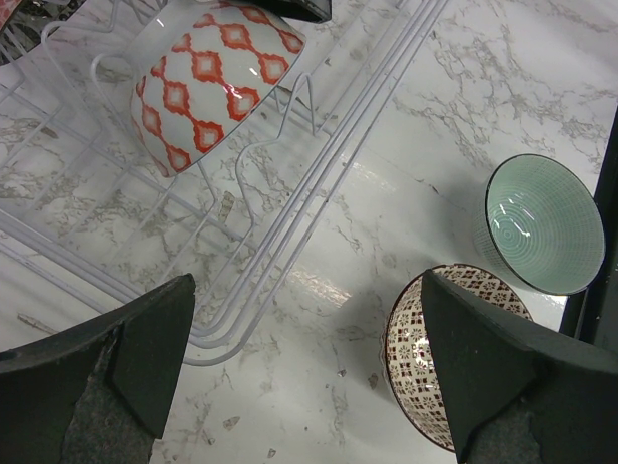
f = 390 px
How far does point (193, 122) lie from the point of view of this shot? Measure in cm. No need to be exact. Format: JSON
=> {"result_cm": 19}
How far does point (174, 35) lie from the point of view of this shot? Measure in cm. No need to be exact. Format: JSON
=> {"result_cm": 19}
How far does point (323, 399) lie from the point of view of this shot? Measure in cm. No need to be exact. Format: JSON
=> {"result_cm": 27}
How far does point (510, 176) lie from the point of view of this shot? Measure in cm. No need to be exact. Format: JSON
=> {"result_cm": 32}
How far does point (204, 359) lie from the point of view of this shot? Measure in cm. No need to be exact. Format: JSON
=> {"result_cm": 26}
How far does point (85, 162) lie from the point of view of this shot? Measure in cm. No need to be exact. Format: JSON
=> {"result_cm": 28}
